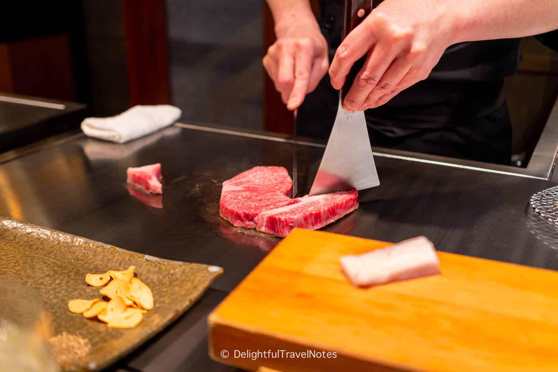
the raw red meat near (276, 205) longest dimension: 6.7 inches
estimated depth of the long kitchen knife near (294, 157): 42.9 inches
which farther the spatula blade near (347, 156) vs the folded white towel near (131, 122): the folded white towel
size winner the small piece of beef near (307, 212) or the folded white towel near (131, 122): the folded white towel
